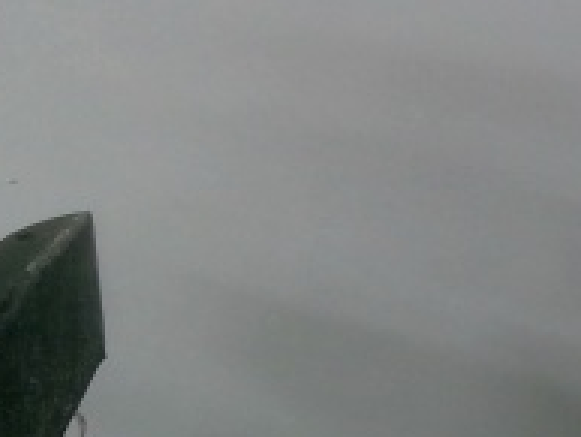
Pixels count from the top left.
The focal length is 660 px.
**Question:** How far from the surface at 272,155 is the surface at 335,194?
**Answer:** About 1.8 centimeters.

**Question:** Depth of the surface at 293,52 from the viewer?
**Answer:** About 15.9 centimeters from the camera.

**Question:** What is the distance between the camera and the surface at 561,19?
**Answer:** Maybe 15.1 centimeters.

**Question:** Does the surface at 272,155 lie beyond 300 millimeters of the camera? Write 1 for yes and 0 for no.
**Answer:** 0

